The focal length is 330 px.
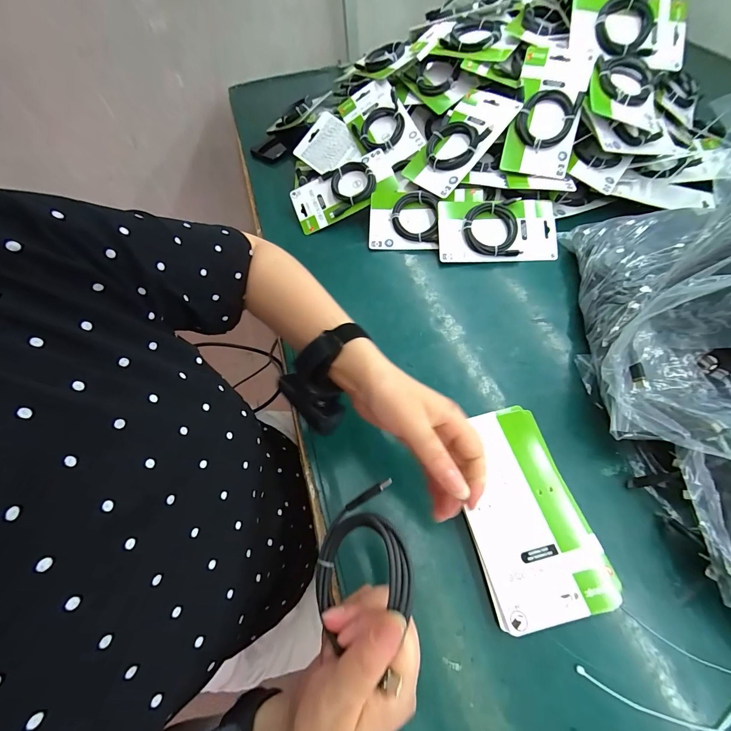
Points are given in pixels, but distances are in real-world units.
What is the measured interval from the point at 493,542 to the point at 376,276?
37.3 centimetres

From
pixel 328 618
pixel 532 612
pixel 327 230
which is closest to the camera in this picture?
pixel 328 618

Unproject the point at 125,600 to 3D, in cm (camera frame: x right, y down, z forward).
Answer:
(-13.3, 12.9, 18.0)

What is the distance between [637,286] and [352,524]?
41.0 centimetres

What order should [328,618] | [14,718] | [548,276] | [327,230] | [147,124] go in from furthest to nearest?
[147,124]
[327,230]
[548,276]
[328,618]
[14,718]

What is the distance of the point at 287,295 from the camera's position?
1.112 ft

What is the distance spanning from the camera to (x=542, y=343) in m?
0.425

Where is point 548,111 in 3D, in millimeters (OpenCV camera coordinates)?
(284, -393, 505)

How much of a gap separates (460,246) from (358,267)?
161mm

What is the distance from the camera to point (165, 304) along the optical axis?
0.844 feet

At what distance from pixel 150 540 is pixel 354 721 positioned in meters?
0.157

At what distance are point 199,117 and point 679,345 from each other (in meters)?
1.343

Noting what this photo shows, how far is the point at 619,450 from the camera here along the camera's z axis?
348 millimetres

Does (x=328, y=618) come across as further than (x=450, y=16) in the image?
No

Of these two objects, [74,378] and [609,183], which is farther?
[609,183]

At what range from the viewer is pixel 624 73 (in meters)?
0.487

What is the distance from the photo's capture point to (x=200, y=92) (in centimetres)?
100.6

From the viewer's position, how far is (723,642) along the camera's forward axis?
264 mm

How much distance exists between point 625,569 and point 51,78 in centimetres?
156.1

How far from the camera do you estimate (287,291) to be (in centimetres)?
33.8

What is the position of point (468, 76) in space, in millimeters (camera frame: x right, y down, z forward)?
(173, -484, 547)

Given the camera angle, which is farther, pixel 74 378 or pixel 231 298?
pixel 231 298

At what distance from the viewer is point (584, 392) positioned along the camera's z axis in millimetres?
383
